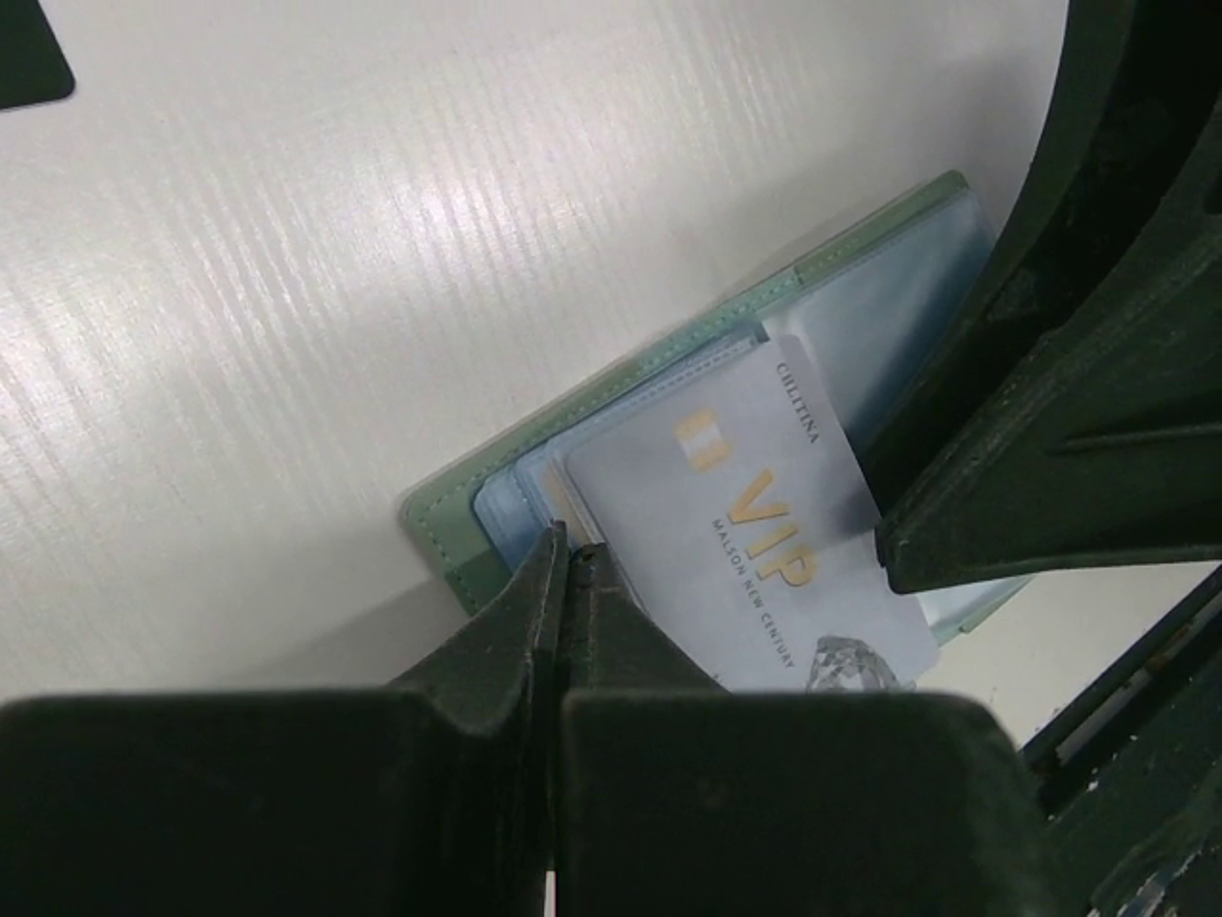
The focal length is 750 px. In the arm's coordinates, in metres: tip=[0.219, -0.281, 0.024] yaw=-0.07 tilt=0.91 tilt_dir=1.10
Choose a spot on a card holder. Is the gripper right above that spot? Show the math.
Card holder: pixel (871, 297)
Spot straight below the gripper: (562, 552)
Error right in the image ≈ 0.069 m
Error up in the image ≈ 0.056 m
Image right, in the arm's axes = (cos(yaw), sin(yaw)) = (cos(-0.07), sin(-0.07)) = (0.998, -0.070)
Image up, in the arm's axes = (-sin(yaw), cos(yaw)) = (0.070, 0.998)
Move = error right × image right + error up × image up = 0.069 × (0.998, -0.070) + 0.056 × (0.070, 0.998) = (0.073, 0.051) m
New position = tip + move = (0.219, -0.281) + (0.073, 0.051) = (0.292, -0.230) m
Length of the move = √(0.073² + 0.051²) = 0.089 m
Lined up (within 0.02 m)? 0.089 ≥ 0.02, so no
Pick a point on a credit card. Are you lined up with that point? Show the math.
Credit card: pixel (728, 501)
Spot straight below the gripper: (562, 552)
Error right in the image ≈ 0.029 m
Error up in the image ≈ 0.012 m
Image right, in the arm's axes = (cos(yaw), sin(yaw)) = (cos(-0.07), sin(-0.07)) = (0.998, -0.070)
Image up, in the arm's axes = (-sin(yaw), cos(yaw)) = (0.070, 0.998)
Move = error right × image right + error up × image up = 0.029 × (0.998, -0.070) + 0.012 × (0.070, 0.998) = (0.030, 0.010) m
New position = tip + move = (0.219, -0.281) + (0.030, 0.010) = (0.249, -0.271) m
Length of the move = √(0.030² + 0.010²) = 0.032 m
Lined up (within 0.02 m)? 0.032 ≥ 0.02, so no
